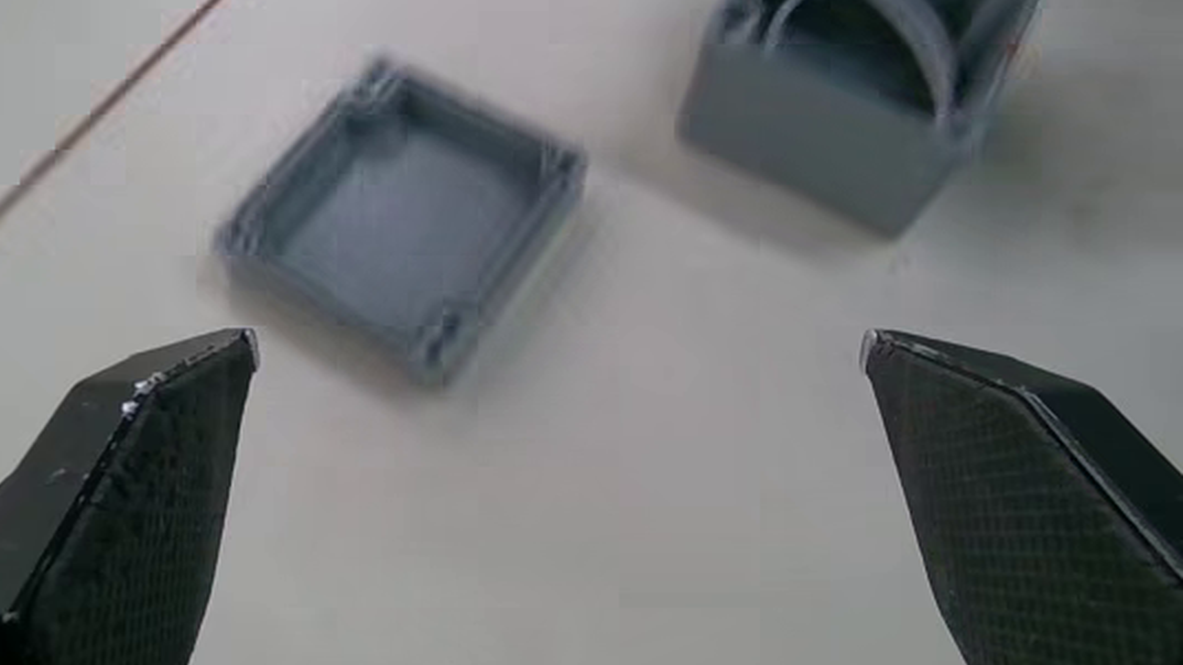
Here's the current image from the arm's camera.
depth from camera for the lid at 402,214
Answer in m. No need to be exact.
0.23m
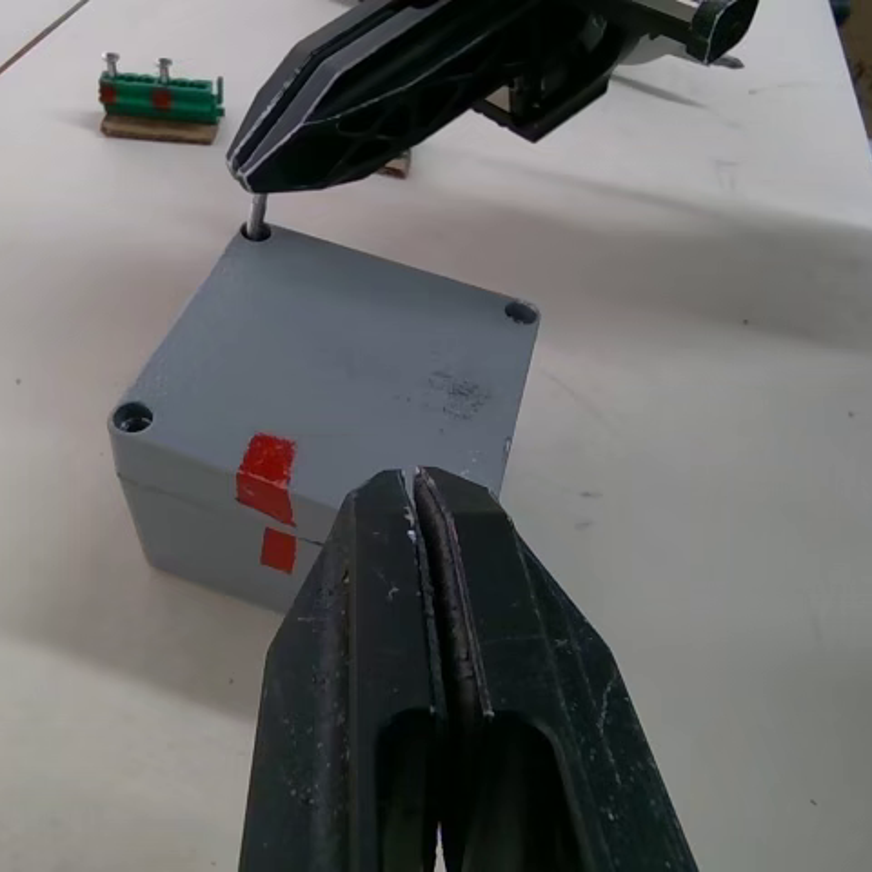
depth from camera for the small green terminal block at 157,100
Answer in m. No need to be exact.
0.28m
